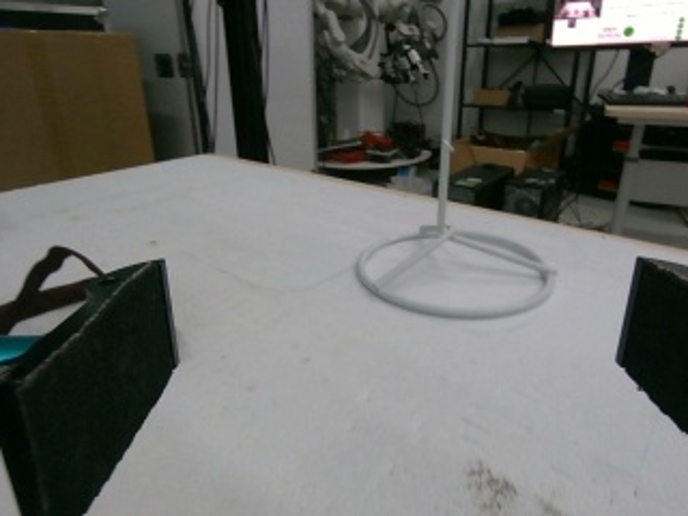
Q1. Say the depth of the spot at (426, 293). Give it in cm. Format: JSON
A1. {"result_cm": 29.7}

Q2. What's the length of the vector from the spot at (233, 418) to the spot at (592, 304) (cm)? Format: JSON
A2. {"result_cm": 21.4}

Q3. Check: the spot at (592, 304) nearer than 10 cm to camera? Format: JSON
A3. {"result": false}

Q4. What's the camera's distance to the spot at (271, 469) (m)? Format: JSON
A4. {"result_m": 0.175}

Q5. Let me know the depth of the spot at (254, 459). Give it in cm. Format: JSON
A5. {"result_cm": 18.0}

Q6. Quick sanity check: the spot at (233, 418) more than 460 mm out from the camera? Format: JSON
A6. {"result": false}

